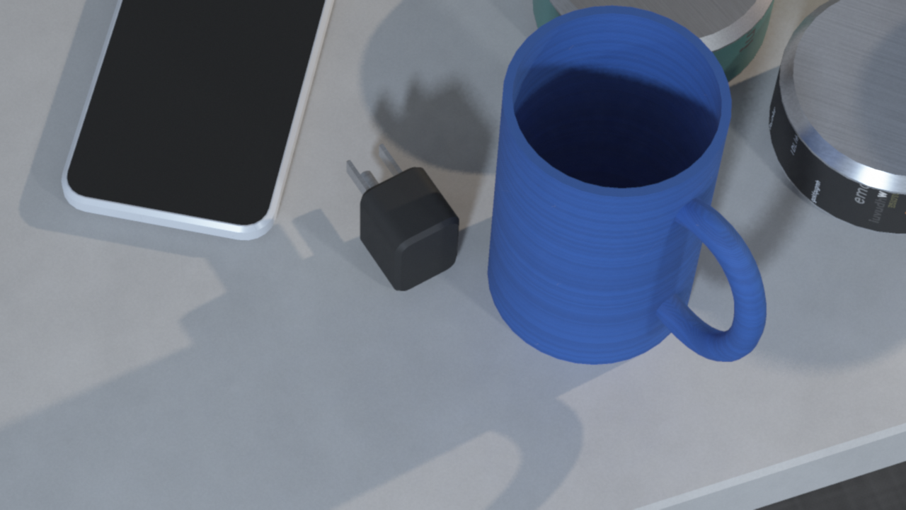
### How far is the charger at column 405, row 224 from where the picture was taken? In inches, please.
About 32.6 in.

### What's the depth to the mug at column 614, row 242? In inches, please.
About 30.4 in.

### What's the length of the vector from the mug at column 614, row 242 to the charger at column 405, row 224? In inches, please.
About 3.4 in.

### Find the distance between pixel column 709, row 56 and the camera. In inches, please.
About 30.5 in.

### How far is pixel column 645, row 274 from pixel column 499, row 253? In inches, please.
About 2.1 in.

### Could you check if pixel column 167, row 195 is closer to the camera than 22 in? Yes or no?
No.

